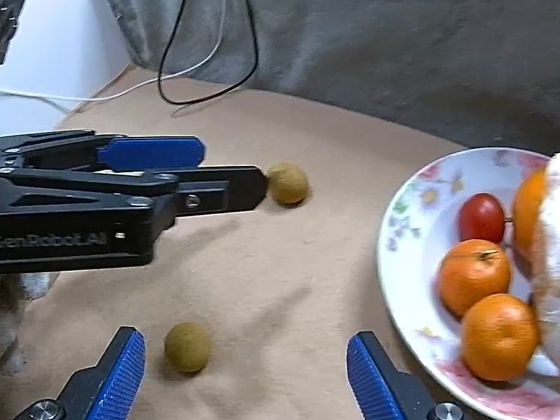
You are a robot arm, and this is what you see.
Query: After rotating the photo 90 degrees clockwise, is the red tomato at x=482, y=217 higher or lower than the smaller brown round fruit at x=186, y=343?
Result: Lower.
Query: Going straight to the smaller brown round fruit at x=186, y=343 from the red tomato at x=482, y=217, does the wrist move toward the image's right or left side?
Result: Left.
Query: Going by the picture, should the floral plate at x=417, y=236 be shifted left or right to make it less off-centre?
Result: Left.
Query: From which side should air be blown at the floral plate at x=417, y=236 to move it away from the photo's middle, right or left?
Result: Left.
